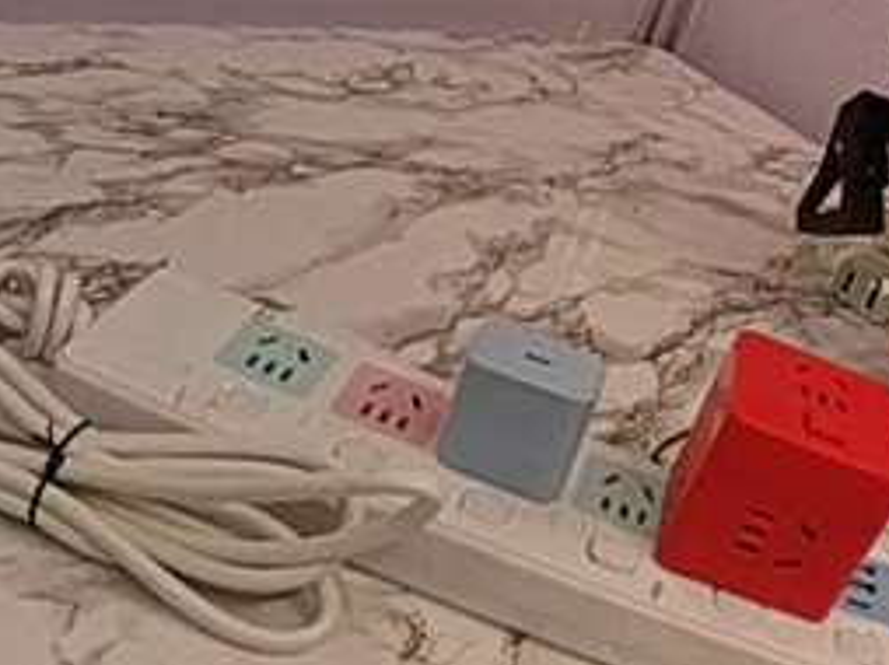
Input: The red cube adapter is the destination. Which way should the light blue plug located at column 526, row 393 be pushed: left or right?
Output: right
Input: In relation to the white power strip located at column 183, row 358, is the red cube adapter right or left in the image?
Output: right
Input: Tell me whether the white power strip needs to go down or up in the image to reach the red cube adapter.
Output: down
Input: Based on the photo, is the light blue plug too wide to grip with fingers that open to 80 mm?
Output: no
